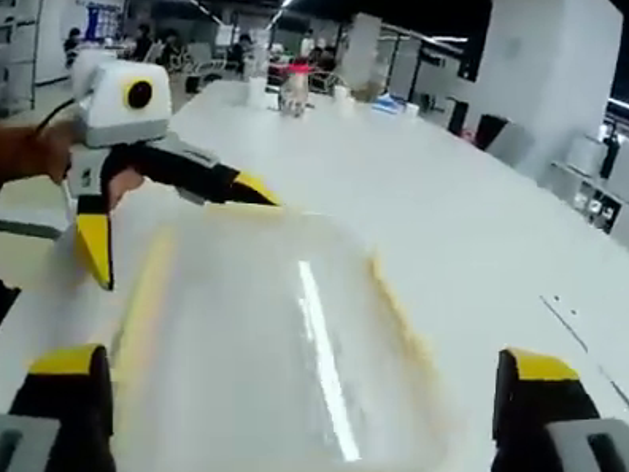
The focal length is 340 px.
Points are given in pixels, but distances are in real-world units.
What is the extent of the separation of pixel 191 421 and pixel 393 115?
1.644 m

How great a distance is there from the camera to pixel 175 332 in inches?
8.90

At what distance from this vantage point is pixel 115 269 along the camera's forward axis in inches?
10.40

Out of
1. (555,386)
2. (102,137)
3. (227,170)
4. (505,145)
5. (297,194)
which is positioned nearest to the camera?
(555,386)

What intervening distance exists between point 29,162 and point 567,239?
2.991ft

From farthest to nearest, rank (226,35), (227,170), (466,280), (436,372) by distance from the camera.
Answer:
(226,35) → (466,280) → (227,170) → (436,372)

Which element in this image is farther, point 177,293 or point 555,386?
point 177,293

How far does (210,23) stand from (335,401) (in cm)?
666.3

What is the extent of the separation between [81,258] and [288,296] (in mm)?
200

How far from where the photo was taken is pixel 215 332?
0.778 ft

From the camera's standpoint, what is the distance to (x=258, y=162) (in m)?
0.570

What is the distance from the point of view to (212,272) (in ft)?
0.975

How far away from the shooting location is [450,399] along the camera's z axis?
218 mm

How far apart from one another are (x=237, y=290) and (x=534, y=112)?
2953 millimetres

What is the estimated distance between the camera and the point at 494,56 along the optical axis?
2.651m

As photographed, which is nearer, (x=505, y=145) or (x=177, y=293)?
(x=177, y=293)

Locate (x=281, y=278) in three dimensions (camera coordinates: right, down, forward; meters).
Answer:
(-0.030, 0.040, 0.312)

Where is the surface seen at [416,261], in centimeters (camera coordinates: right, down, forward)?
(12.2, 3.1, 38.8)

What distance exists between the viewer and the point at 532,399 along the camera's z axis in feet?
0.234

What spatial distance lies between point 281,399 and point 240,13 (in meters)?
6.578

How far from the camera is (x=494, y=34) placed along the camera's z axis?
260.5 centimetres

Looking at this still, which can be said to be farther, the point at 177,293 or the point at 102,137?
the point at 177,293

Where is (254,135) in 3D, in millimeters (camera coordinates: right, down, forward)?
(-133, -224, 722)
